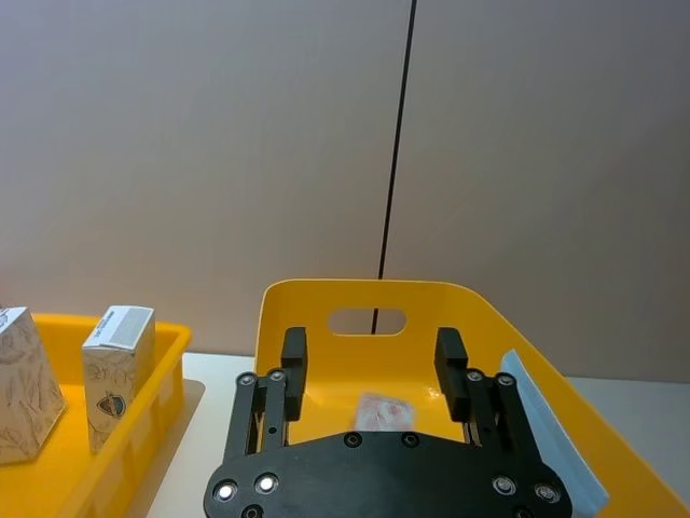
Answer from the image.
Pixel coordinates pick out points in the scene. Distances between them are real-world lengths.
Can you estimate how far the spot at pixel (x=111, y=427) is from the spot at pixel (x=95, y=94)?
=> It's about 28.4cm.
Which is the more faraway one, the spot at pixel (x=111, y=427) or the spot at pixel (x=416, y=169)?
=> That's the spot at pixel (x=416, y=169).
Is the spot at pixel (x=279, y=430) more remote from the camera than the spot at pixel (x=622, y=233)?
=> no
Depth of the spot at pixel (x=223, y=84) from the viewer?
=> Somewhere near 37.3cm.
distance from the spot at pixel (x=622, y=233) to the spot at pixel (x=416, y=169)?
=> Close to 22.1cm.
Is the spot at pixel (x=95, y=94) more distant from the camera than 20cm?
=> yes
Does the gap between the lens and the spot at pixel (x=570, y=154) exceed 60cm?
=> no
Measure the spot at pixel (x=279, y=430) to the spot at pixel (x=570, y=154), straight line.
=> Just about 38.3cm.
